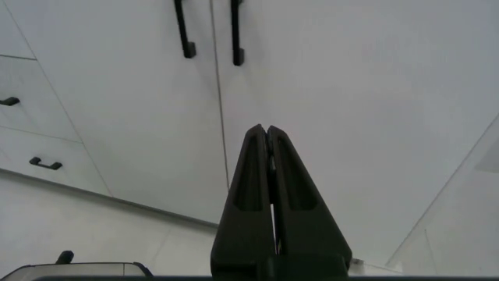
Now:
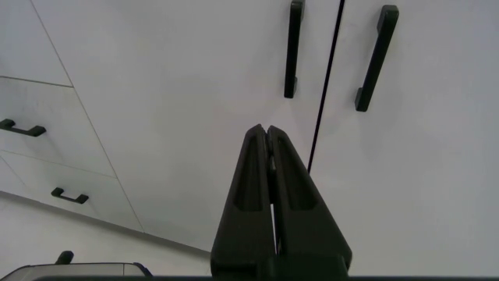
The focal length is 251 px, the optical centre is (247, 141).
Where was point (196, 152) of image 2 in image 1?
[141, 113]
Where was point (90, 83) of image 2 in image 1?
[52, 56]
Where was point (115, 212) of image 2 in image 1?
[85, 178]
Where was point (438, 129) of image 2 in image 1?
[293, 77]
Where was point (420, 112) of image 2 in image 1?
[277, 64]
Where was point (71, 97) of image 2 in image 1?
[38, 68]
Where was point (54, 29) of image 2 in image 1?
[19, 9]
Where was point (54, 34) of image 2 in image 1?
[19, 14]
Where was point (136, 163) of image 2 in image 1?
[96, 126]
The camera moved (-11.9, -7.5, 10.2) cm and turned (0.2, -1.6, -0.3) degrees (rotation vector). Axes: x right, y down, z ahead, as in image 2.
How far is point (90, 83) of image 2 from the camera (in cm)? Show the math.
In image 1: (52, 56)
Lens distortion: too large to triangulate
Depth by eye ≈ 38.0 cm
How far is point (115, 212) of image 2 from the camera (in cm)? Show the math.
In image 1: (85, 178)
Lens distortion: small
Without the rotation = (85, 178) rotated by (-0.2, 1.6, 0.3) degrees = (94, 177)
Disparity in y = 177 − 212 = -35 px
Pixels from centre = 177 − 141 = 36 px
Depth = (focal length × move down − pixels from centre × move ahead) / disparity = (251 × (-7.5) − 36 × 10.2) / (-35) = (-1882.5 − 367.2) / (-35) = -2249.7 / (-35) = 64.3 cm
